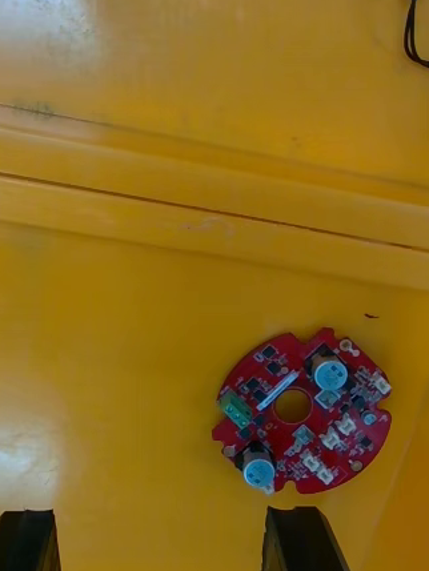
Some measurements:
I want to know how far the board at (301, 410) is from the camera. approx. 289 millimeters
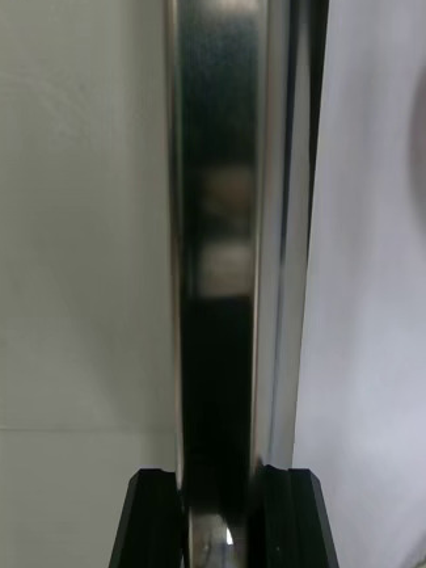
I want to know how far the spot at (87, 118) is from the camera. approx. 91 millimeters
